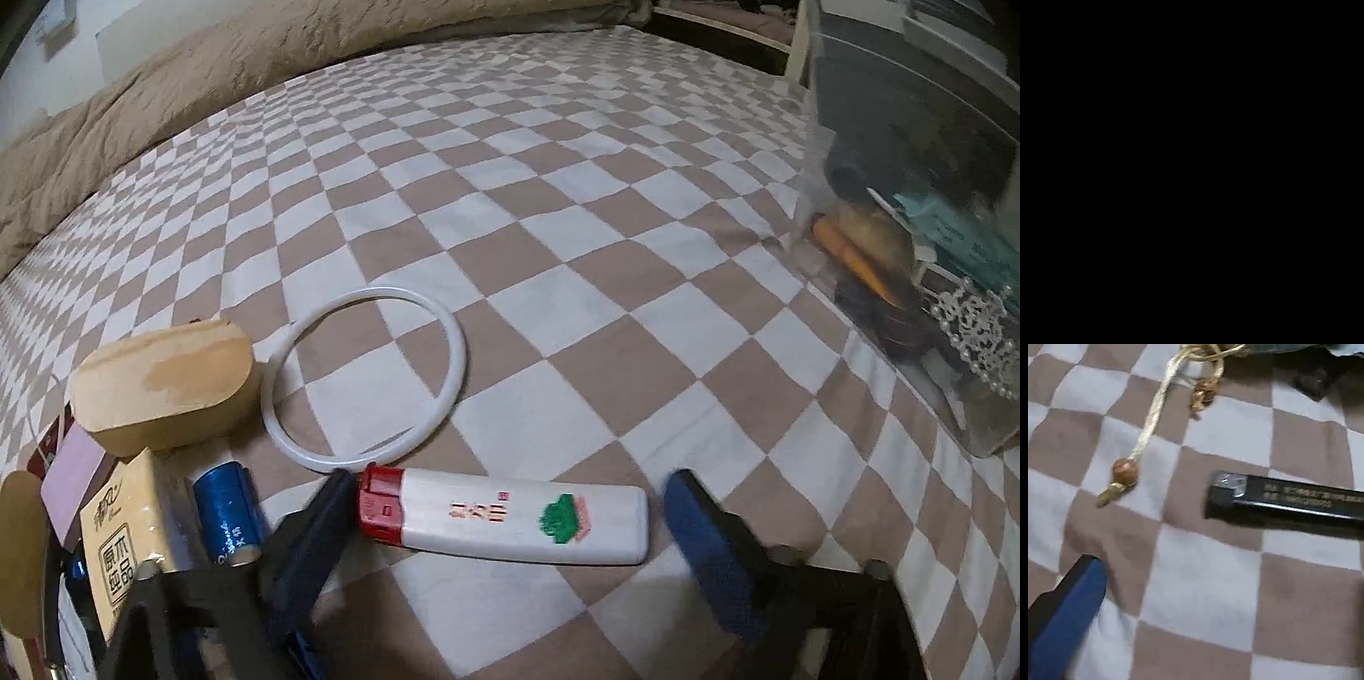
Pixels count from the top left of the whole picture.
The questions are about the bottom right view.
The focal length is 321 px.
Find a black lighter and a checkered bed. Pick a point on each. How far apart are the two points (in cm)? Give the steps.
Black lighter: pixel (1301, 506), depth: about 12.1 cm
Checkered bed: pixel (1042, 381), depth: about 16.1 cm
Gap across the image: about 15.5 cm
Depth gap = 16.1 - 12.1 = 4.0 cm
Straight-line distance = sqrt(gap across the image^2 + depth gap^2) = sqrt(15.5^2 + 4.0^2) = 16.0 cm
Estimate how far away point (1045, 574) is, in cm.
10.2
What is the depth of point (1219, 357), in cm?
16.0
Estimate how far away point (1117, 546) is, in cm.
11.2
